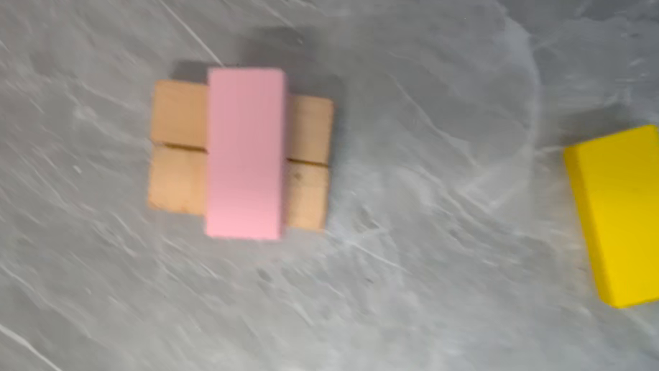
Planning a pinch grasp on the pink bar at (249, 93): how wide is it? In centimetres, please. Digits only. 3.0
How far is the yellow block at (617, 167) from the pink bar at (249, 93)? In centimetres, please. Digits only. 14.1
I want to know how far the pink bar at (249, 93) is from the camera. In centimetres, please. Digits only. 18.2
